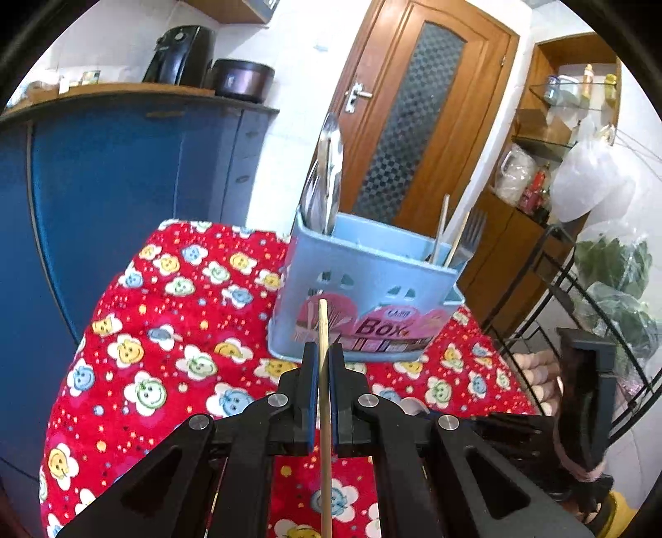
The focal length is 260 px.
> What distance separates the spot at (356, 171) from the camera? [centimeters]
roughly 128.4 cm
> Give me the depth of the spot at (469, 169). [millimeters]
roughly 1189 mm
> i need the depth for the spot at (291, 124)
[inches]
roughly 46.5 in
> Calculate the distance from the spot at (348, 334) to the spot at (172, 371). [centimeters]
roughly 16.6 cm
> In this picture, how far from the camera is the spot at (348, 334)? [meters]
roughly 0.236 m
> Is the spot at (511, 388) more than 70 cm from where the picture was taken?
no
